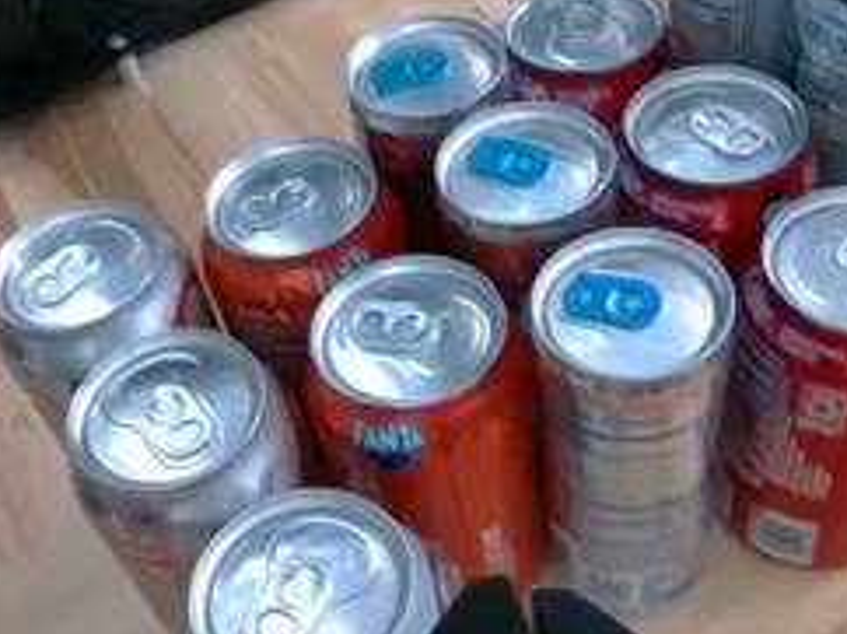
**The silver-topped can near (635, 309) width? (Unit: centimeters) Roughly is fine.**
Approx. 5 cm.

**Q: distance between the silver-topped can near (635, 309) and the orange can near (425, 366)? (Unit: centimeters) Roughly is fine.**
Approx. 6 cm.

